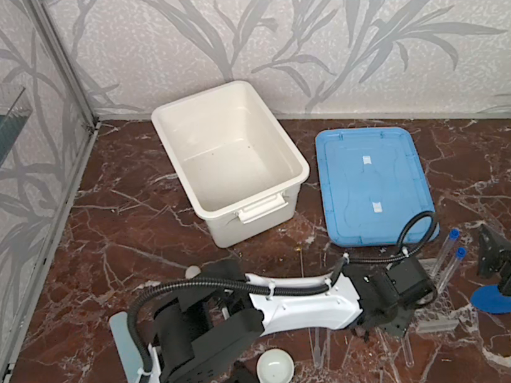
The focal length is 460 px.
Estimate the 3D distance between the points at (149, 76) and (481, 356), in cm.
96.8
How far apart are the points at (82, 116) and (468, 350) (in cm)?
106.7
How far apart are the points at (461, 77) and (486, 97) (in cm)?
11.2
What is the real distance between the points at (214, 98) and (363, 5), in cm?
39.5
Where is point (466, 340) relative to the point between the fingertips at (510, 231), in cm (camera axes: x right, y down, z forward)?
0.3, 23.2, 17.7
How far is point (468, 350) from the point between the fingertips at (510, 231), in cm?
29.8
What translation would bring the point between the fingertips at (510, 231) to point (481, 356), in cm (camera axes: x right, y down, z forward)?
2.4, 25.6, 16.2
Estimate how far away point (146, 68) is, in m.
1.162
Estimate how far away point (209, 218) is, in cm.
84.8
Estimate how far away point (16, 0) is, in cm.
95.6
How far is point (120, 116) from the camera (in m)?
1.263
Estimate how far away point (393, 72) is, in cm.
118.2
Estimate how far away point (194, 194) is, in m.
0.870
